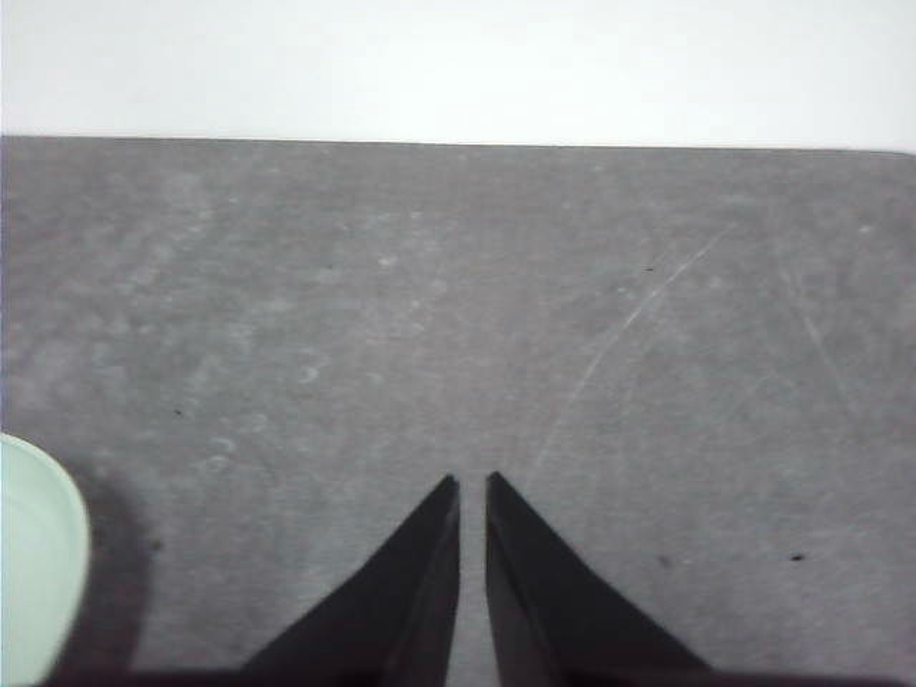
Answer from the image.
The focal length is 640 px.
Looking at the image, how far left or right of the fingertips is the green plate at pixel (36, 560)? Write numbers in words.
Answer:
Left six inches.
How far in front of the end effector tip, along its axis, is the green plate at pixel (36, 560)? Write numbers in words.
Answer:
Four inches.
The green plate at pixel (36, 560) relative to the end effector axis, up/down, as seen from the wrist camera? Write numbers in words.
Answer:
Down four inches.
